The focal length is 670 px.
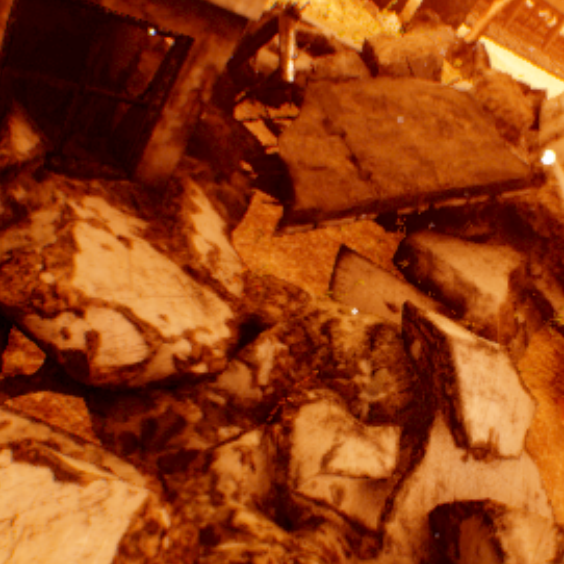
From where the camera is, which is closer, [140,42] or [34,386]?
[34,386]

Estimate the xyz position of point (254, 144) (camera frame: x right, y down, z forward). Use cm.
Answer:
(-27, -192, 1004)

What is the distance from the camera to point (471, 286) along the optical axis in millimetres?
8784

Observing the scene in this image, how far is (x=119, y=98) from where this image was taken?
6474 millimetres

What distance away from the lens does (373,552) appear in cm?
538

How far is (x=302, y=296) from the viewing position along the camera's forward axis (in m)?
7.36

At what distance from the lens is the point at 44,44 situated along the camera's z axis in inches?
306

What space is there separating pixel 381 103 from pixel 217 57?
3833 millimetres

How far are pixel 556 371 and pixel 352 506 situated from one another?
17.5 ft

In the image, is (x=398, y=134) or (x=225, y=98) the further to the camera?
(x=225, y=98)

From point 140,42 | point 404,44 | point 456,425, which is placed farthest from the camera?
point 404,44

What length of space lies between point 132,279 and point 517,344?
5.92 m

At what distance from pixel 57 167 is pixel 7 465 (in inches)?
138

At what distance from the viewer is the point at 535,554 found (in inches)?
184

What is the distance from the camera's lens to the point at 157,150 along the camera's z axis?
6.94 m

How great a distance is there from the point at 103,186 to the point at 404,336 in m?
3.14

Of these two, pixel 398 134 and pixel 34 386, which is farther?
pixel 398 134

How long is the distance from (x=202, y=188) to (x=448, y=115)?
407cm

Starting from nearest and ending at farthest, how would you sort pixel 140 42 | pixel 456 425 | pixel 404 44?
pixel 456 425 < pixel 140 42 < pixel 404 44

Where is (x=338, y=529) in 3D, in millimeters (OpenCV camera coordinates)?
(490, 2074, 5418)

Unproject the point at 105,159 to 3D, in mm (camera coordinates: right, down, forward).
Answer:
(-1649, -1178, 7273)

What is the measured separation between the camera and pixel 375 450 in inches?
224

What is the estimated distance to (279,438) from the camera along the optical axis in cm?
580
